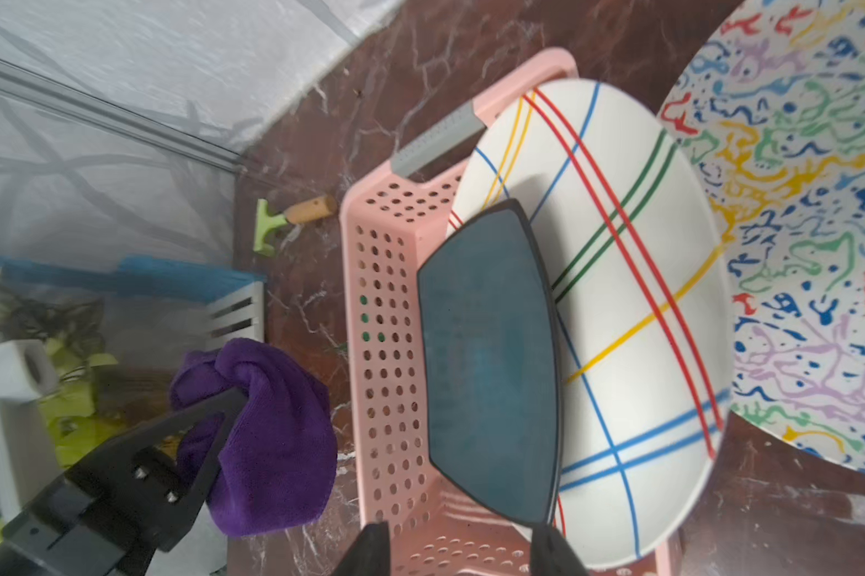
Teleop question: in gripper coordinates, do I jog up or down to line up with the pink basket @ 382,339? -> Down
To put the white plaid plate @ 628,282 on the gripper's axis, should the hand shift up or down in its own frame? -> Up
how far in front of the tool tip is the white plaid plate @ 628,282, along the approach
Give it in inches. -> Roughly 3.7 in
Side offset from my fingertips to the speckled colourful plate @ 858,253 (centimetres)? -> 19.1 cm to the right
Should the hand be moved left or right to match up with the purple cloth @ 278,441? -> Left
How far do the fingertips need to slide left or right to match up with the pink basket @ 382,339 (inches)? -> 2.8 in to the left
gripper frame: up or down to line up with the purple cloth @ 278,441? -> Down
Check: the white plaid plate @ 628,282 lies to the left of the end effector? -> No
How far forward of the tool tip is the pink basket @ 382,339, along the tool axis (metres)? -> Roughly 0.217 m
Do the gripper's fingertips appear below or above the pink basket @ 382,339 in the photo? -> Below
